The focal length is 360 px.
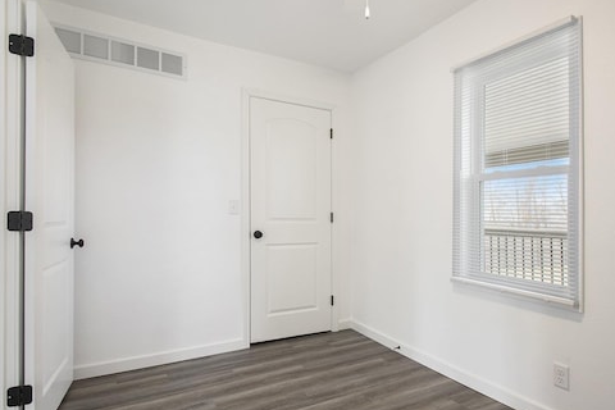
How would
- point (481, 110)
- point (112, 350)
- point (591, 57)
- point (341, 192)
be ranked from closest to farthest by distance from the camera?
point (591, 57) → point (481, 110) → point (112, 350) → point (341, 192)

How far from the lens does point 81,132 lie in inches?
106

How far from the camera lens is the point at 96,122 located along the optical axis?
2.72 metres

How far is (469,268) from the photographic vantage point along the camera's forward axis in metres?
2.38

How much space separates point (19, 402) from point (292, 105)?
8.95 ft

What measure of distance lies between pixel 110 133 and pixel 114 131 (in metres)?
0.03

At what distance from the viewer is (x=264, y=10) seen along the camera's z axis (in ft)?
8.39

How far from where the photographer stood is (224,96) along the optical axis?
3.13 meters

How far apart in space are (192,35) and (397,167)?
1992 mm

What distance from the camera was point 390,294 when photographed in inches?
124

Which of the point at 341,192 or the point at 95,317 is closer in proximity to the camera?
the point at 95,317

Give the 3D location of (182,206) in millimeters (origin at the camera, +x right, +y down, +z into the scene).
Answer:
(-977, 11, 2984)

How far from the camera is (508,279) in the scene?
213 centimetres

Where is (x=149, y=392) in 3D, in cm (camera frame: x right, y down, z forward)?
(-100, 120, 246)

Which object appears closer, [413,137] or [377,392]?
[377,392]

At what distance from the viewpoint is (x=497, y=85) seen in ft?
7.23

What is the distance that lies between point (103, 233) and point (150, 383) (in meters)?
1.09

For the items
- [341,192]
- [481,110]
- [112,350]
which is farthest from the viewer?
[341,192]

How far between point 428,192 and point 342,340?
5.23 ft

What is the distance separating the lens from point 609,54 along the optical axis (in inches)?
64.2

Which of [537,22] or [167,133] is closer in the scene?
[537,22]

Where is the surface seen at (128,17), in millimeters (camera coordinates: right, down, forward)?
(-1294, -1379, 2748)

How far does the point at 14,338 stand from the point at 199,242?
4.39 ft
